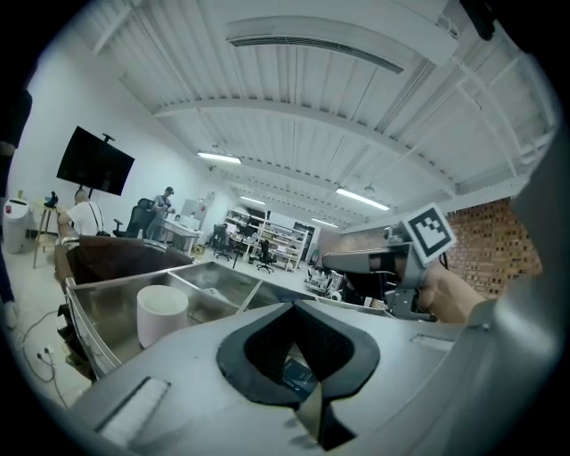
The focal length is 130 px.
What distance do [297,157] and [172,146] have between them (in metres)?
2.848

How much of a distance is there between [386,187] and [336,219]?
185.3 cm

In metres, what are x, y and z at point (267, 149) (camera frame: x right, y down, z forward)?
(-0.372, -1.593, 2.447)

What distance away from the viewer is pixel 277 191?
4.012 meters

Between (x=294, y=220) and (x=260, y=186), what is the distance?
1496mm

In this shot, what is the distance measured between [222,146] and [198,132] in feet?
2.078

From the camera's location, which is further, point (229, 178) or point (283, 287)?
point (229, 178)

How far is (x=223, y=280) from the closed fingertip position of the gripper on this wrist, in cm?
43.6

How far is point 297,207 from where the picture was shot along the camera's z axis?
411.3 centimetres

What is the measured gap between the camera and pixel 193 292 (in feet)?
0.779

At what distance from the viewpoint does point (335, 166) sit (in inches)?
90.96

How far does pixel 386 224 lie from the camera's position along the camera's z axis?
9.573ft

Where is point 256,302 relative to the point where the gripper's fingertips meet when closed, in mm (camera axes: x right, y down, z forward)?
(-112, 210, 326)

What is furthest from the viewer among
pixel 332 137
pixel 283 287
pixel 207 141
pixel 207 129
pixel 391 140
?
pixel 207 141

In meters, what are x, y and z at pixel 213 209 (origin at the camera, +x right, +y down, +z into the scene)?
(-2.376, -0.613, 4.039)

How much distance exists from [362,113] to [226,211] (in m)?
4.269

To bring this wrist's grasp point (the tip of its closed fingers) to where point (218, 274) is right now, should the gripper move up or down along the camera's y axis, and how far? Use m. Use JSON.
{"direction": "down", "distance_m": 0.118}

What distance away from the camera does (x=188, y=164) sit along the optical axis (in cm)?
293.1

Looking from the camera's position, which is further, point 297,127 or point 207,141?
point 207,141

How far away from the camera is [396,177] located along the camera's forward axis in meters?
1.857

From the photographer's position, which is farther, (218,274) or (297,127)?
(297,127)

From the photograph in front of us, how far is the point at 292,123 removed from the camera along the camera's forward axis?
1645 mm

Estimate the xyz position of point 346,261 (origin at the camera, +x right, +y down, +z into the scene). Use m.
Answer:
(0.086, 0.047, 0.178)

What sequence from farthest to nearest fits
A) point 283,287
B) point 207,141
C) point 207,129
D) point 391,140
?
1. point 207,141
2. point 207,129
3. point 391,140
4. point 283,287

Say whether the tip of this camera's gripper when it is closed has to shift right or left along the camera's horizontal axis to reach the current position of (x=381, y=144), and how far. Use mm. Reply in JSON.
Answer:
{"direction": "right", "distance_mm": 1146}

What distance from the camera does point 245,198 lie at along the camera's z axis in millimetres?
4214

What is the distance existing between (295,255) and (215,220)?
281.3 cm
